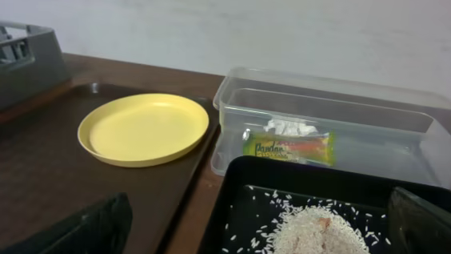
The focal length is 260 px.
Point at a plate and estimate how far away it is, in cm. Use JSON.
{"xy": [146, 127], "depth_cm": 40.5}
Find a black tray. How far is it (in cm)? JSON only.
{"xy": [315, 183], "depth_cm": 30.6}
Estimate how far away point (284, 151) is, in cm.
35.3
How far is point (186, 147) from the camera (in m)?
0.35
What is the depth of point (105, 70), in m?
0.60
